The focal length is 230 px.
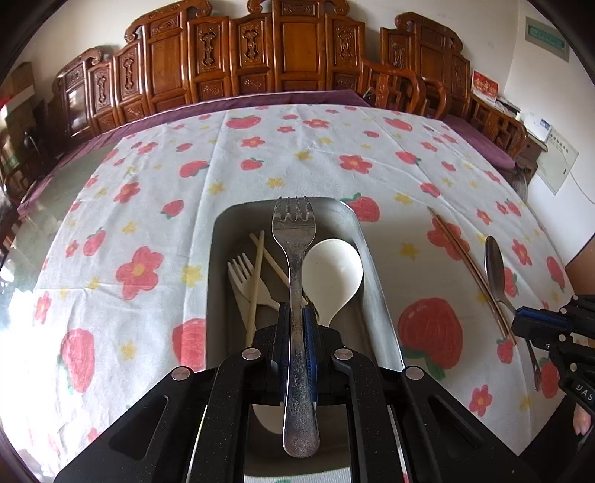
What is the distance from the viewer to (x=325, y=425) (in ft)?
0.453

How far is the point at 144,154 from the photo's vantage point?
37.6 cm

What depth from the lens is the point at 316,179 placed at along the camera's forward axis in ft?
1.007

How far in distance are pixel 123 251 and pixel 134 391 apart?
0.171 metres

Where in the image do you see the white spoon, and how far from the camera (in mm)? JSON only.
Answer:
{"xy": [333, 266], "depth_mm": 196}

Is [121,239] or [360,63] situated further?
[360,63]

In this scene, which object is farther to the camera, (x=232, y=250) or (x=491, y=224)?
(x=491, y=224)

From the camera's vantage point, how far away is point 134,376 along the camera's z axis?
0.481 ft

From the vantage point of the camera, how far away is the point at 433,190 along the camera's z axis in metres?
0.310

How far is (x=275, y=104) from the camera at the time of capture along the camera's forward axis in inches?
31.66

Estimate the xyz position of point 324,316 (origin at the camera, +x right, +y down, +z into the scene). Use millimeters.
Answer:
(22, 51, 180)

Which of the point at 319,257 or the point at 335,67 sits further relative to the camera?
the point at 335,67

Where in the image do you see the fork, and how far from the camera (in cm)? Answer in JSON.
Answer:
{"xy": [296, 256], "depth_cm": 13.8}

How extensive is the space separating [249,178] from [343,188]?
0.131 metres

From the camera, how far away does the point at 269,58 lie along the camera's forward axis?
824mm

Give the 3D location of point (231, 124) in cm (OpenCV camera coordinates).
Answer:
(-14.5, -28.3, 43.1)

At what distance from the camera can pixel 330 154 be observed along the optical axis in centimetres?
35.0

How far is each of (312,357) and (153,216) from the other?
0.932ft

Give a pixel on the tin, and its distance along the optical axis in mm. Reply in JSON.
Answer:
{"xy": [372, 268], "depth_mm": 160}

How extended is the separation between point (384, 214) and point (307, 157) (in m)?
0.157
